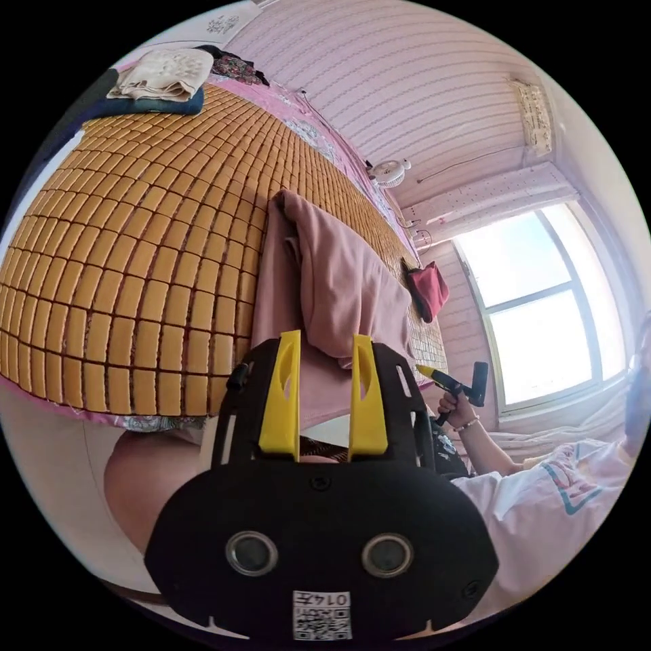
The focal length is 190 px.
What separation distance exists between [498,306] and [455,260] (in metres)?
0.67

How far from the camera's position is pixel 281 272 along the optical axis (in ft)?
0.78

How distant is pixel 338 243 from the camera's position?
25.8 cm

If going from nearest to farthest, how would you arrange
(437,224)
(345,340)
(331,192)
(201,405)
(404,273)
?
(201,405) < (345,340) < (331,192) < (404,273) < (437,224)

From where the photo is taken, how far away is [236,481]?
0.04 m

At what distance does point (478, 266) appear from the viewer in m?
1.63

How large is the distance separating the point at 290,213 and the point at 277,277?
10.5 cm

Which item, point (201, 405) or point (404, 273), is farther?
point (404, 273)

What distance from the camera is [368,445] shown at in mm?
61

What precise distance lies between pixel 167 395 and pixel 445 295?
1.13m

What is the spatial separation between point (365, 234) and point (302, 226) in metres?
0.42

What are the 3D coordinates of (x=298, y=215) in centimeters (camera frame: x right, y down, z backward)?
(-4.3, -16.5, -24.2)

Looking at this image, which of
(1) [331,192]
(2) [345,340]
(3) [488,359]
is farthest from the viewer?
(3) [488,359]

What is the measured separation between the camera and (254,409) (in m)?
0.07

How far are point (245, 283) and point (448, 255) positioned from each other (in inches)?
87.23

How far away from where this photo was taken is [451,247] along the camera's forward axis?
171.7 cm

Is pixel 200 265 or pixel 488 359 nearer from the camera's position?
pixel 200 265

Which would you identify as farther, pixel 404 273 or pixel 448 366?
pixel 448 366

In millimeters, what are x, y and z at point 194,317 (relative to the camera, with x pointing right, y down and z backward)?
(-126, -14, -154)

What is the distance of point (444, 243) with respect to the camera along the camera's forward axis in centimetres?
176.0

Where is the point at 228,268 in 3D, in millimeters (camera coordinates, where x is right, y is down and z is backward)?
(-112, -71, -191)

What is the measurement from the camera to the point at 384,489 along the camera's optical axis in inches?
1.68

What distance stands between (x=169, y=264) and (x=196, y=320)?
6.6 centimetres
